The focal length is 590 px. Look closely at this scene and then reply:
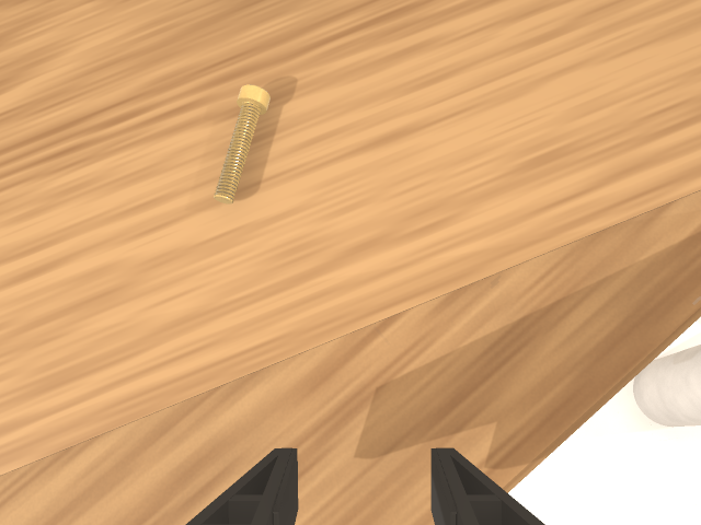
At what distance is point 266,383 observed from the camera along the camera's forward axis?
0.159 meters

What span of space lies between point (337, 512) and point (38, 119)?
0.153 metres

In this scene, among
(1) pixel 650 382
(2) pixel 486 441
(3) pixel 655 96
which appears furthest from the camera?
(1) pixel 650 382

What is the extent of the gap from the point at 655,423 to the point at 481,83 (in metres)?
0.760

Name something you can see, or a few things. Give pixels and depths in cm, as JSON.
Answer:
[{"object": "bolt", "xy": [241, 140], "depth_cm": 17.3}]

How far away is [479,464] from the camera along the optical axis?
0.147m

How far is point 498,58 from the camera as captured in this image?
179 mm

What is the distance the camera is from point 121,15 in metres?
0.200

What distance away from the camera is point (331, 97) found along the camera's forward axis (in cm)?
18.1

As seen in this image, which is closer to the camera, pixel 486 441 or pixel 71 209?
pixel 486 441

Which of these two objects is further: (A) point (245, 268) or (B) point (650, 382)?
(B) point (650, 382)

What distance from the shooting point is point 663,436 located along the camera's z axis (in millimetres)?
779

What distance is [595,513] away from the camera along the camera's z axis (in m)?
0.762

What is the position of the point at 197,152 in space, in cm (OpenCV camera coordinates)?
(-4.7, -3.4, 18.1)

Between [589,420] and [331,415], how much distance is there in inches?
29.14

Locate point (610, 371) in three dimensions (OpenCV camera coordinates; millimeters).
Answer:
(66, 28, 150)

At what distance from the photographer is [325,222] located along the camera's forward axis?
0.557 feet

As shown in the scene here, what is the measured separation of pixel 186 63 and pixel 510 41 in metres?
0.103
